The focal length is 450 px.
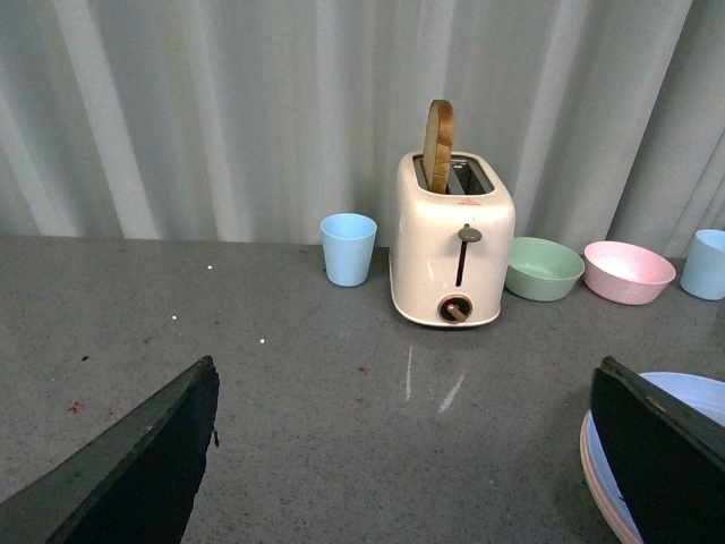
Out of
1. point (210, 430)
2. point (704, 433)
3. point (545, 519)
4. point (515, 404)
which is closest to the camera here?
point (704, 433)

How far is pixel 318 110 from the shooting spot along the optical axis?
62.1 cm

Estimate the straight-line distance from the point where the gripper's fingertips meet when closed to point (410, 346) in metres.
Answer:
0.439

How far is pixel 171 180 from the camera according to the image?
2.368 feet

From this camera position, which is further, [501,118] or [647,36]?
[501,118]

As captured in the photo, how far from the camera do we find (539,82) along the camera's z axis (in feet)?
1.947

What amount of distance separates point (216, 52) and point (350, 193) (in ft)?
0.876

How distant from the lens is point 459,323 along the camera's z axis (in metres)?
0.541

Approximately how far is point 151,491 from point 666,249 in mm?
856

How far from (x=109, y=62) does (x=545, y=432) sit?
685 millimetres

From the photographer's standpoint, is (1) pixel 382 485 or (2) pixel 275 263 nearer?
(1) pixel 382 485

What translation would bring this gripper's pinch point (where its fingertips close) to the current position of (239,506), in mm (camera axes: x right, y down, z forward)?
(-107, 161, 258)

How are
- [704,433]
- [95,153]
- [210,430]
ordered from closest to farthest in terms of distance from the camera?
1. [704,433]
2. [210,430]
3. [95,153]

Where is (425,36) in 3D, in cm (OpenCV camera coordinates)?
(8.2, -31.2, 58.0)

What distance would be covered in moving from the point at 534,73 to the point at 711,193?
0.338 m

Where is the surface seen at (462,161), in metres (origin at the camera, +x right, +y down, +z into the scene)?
(0.140, -0.163, 0.629)

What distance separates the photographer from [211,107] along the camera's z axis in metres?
0.618

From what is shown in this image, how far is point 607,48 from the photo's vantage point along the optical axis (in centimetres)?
57.9

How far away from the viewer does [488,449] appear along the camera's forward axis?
16.25 inches

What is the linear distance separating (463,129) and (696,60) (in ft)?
0.979

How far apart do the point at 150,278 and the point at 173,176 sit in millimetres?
179

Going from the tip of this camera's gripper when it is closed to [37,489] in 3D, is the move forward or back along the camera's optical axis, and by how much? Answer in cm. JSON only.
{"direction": "back", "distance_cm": 4.0}

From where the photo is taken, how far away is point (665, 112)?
2.034 feet

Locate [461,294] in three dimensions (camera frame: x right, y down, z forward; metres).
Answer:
(0.115, 0.018, 0.521)

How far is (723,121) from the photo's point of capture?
0.596 m

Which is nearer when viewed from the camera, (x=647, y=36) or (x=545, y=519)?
(x=545, y=519)

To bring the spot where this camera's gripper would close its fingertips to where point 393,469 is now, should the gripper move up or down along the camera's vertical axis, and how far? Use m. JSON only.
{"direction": "down", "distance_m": 0.145}
